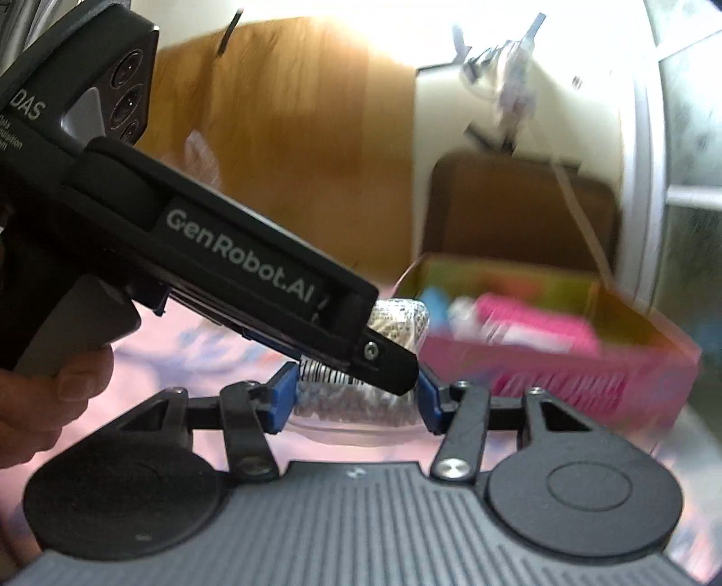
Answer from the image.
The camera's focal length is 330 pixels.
(1) Distance of pixel (205, 198) from the lens?
Solution: about 0.064 m
(2) Is pixel (414, 334) more remote from the camera than pixel (357, 22)? Return a boolean.
Solution: false
(3) Give me the range from the camera to pixel (130, 396).
Solution: about 0.224 m
(4) How far into the scene is pixel (336, 51), counting from the camera?
Solution: about 0.515 m
(5) From the camera, how far is pixel (603, 72)?
Solution: about 0.410 m
